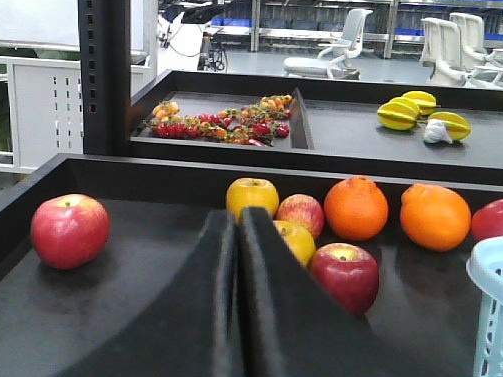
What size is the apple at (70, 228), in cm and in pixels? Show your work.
Physical size ~ 9.2 cm
Edges: (70, 194), (70, 268)
Apparent size = 268 - 194 = 74 px
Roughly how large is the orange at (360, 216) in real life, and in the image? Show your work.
Physical size ~ 8.9 cm
Edges: (340, 182), (372, 236)
Apparent size = sqrt((372 - 340)**2 + (236 - 182)**2) = 63 px
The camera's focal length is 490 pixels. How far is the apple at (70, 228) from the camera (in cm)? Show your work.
Distance from the camera = focal length * physical size / apparent size = 490 * 9.2 / 74 = 60.9 cm
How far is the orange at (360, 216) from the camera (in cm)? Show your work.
Distance from the camera = focal length * physical size / apparent size = 490 * 8.9 / 63 = 69.2 cm
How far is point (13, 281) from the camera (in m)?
0.586
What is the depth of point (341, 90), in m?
1.572
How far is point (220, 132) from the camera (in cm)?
116.1
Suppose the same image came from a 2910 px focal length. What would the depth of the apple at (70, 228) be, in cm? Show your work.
Distance from the camera = focal length * physical size / apparent size = 2910 * 9.2 / 74 = 361.8 cm
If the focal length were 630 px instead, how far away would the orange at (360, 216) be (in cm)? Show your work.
Distance from the camera = focal length * physical size / apparent size = 630 * 8.9 / 63 = 89.0 cm
